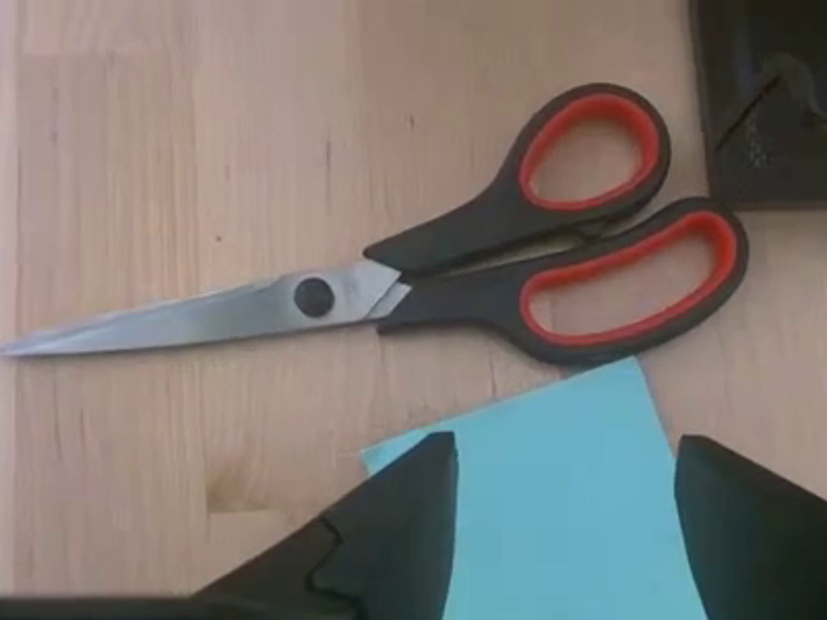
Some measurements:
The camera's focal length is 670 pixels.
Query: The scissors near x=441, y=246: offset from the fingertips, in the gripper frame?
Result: left 1.0 inches, up 0.9 inches and forward 3.3 inches
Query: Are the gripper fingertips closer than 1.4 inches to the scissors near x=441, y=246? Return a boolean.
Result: false
